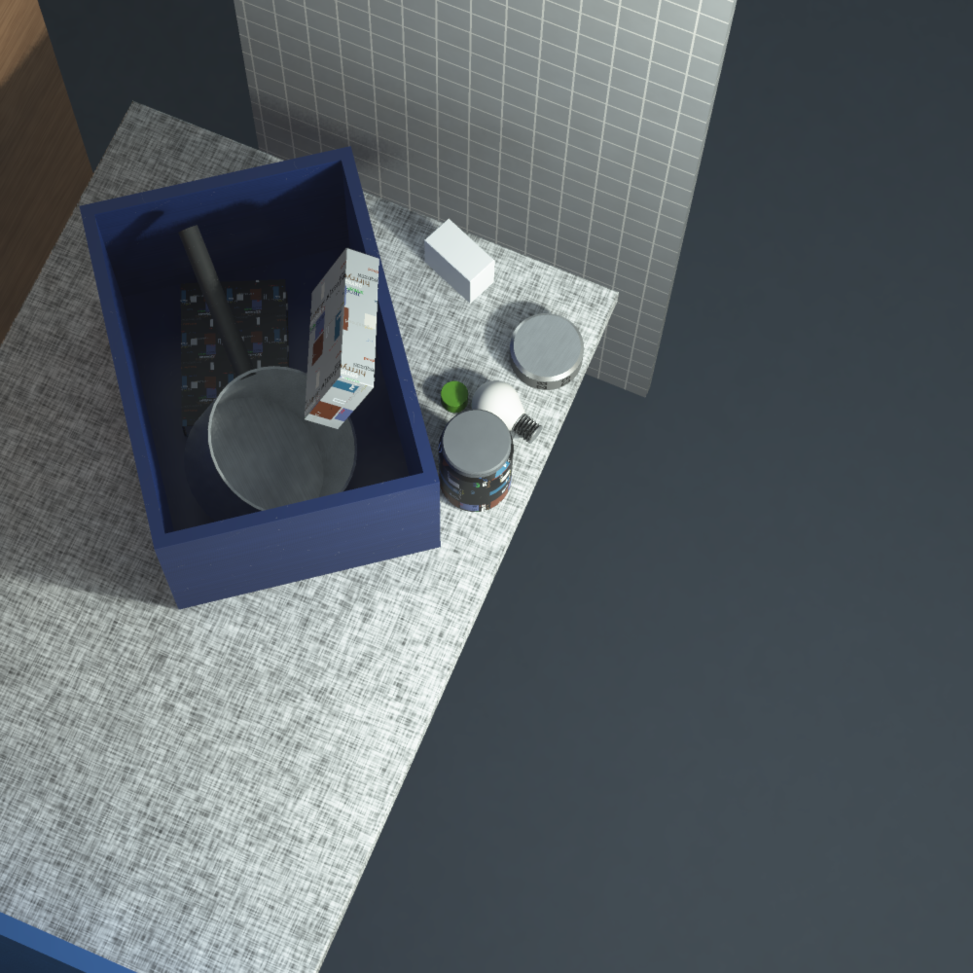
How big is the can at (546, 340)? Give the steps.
Physical size ≈ 8.9 cm
Opposite edges: (546, 313), (546, 389)
Size in the image = 389 - 313 = 76 px
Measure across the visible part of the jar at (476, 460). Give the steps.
Physical size ≈ 8.0 cm
Opposite edges: (439, 460), (512, 460)
Size in the image = 512 - 439 = 73 px
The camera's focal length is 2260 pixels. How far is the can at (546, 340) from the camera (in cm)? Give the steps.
Distance from the camera = focal length · physical size / size in the image = 2260 · 8.9 / 76 = 264.7 cm
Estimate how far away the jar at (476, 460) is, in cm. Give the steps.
Distance from the camera = focal length · physical size / size in the image = 2260 · 8.0 / 73 = 247.7 cm
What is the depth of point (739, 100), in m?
3.81
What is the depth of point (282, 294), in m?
2.60
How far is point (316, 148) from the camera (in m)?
3.29
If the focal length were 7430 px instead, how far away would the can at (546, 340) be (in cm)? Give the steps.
Distance from the camera = focal length · physical size / size in the image = 7430 · 8.9 / 76 = 870.1 cm
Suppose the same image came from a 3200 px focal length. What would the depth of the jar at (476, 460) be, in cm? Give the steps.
Distance from the camera = focal length · physical size / size in the image = 3200 · 8.0 / 73 = 350.7 cm
